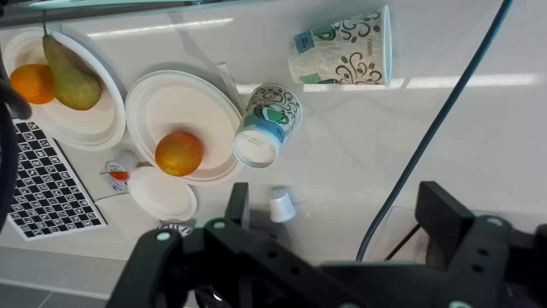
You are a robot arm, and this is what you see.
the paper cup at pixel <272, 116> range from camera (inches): 16.4
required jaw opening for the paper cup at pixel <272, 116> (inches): 2.7
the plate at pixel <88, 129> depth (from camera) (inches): 23.9
